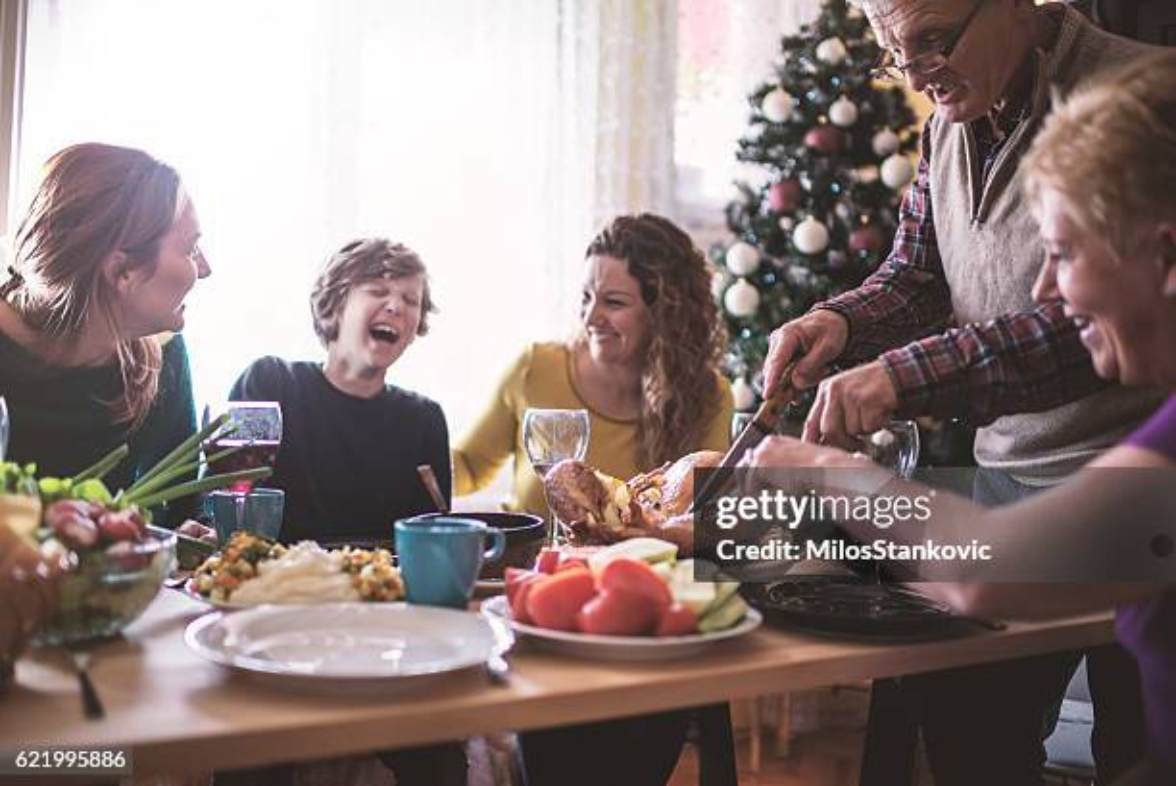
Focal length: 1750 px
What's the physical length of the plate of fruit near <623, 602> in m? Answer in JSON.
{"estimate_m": 0.26}
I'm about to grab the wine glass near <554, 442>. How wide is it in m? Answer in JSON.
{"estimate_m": 0.08}
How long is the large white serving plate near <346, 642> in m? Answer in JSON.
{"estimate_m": 0.30}
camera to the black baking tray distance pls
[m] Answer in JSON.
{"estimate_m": 1.78}
